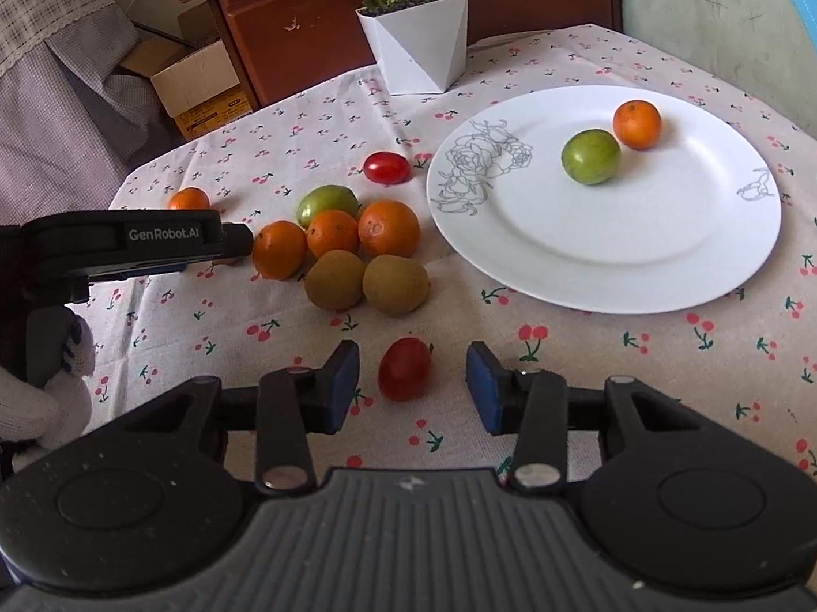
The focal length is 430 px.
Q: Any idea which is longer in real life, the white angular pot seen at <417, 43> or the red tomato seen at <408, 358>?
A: the white angular pot
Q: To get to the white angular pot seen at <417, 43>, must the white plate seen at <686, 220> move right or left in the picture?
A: left
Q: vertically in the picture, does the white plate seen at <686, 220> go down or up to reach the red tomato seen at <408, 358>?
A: down
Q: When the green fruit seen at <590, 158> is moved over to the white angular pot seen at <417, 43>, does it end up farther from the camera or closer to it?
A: farther
